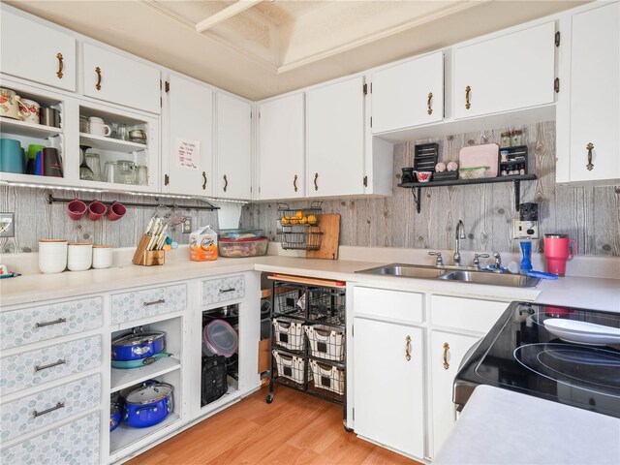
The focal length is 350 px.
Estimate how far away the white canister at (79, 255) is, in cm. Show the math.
Endpoints: (79, 243), (79, 271)
Real span ~ 15.7 cm
Apparent span = 271 - 243 = 28 px
Depth = focal length * real span / apparent span = 350 * 15.7 / 28 = 196.2 cm
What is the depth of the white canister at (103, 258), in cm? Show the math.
Endpoints: (102, 245), (102, 269)
Real span ~ 13.9 cm
Apparent span = 269 - 245 = 24 px
Depth = focal length * real span / apparent span = 350 * 13.9 / 24 = 202.7 cm
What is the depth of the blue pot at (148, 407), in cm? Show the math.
Endpoints: (123, 406), (173, 406)
Real span ~ 27.2 cm
Apparent span = 173 - 123 = 50 px
Depth = focal length * real span / apparent span = 350 * 27.2 / 50 = 190.4 cm
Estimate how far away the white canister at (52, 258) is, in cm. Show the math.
Endpoints: (52, 239), (52, 273)
Real span ~ 18.3 cm
Apparent span = 273 - 239 = 34 px
Depth = focal length * real span / apparent span = 350 * 18.3 / 34 = 188.4 cm
